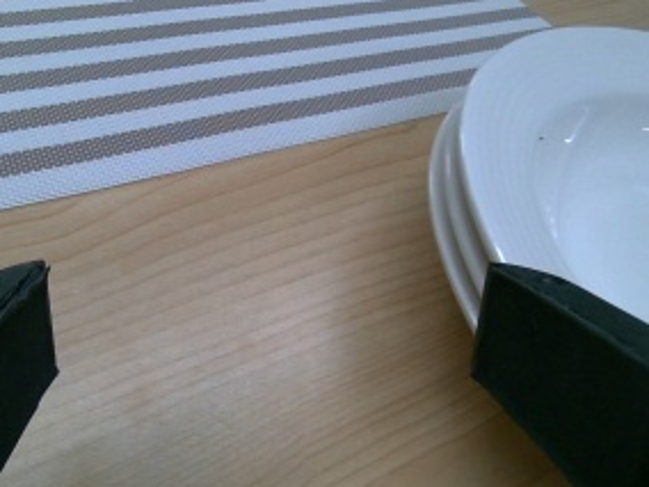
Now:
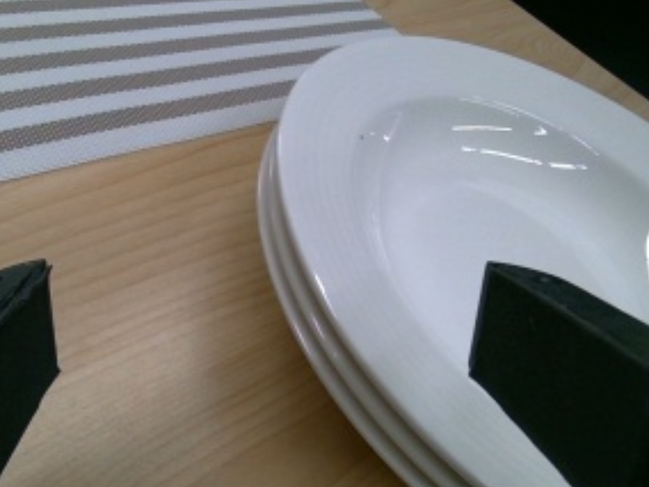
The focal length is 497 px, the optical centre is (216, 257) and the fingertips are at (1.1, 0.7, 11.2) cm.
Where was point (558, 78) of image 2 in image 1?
out of view
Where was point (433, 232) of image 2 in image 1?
[616, 241]
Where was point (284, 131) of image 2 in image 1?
[467, 121]
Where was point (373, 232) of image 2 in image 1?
[558, 238]
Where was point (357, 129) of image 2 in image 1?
[540, 123]
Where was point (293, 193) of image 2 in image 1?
[480, 186]
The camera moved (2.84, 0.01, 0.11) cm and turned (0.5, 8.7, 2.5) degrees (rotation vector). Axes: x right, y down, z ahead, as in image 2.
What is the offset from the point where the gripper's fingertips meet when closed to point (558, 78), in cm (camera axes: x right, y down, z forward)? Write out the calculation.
In image 1: out of view, so can't triangulate
Depth by eye ≈ 22.5 cm
Right of the camera ≈ 15.7 cm
Down from the camera ≈ -8.2 cm
From the fingertips = (right, down, depth) − fingertips = (15.7, -8.2, 22.5) − (1.1, 0.7, 11.2) = (14.6, -8.9, 11.3) cm
Would the fingertips close on that exact spot? no
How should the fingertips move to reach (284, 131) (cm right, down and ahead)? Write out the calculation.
In image 1: (467, 121)
Lens distortion: small
Without the rotation = (467, 121) rotated by (-0.5, -8.7, -2.5) degrees = (372, 125)
Shift in x = 372 − 284 = 88 px
Pixels from centre = 372 − 216 = 156 px
Depth = (focal length × move right − pixels from centre × move ahead) ÷ shift = (497 × 2.84 − 156 × 0.11) ÷ 88 = (1411.48 − 17.16) ÷ 88 = 1394.32 ÷ 88 = 15.8 cm
Right of the camera = (x − centre x) × depth ÷ focal length = (284 − 216) × 15.8 ÷ 497 = 2.2 cm
Down from the camera = (y − centre y) × depth ÷ focal length = (131 − 257) × 15.8 ÷ 497 = -4.0 cm
From the fingertips = (right, down, depth) − fingertips = (2.2, -4.0, 15.8) − (1.1, 0.7, 11.2) = (1.1, -4.7, 4.6) cm
Would the fingertips close on that exact spot? no
